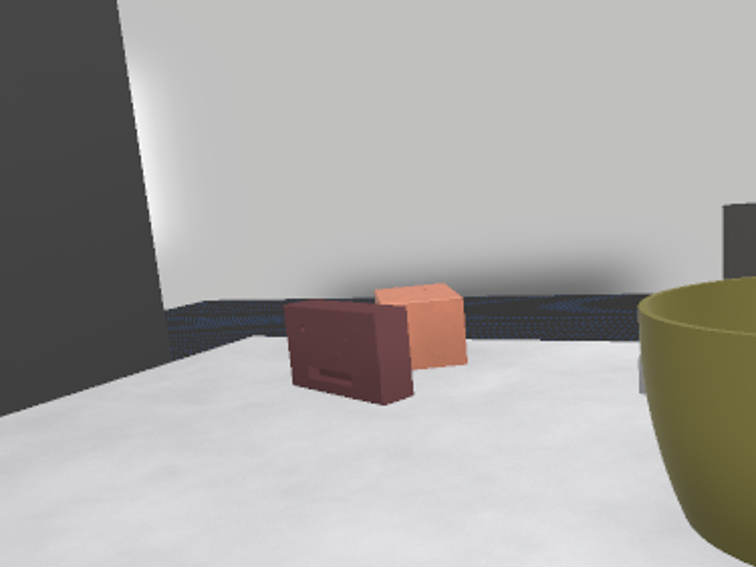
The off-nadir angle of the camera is 83°.
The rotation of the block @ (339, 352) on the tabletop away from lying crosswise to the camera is 49°.
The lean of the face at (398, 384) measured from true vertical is 0°.
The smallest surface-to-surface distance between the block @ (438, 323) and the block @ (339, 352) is 0.026 meters.
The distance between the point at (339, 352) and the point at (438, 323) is 0.073 meters.
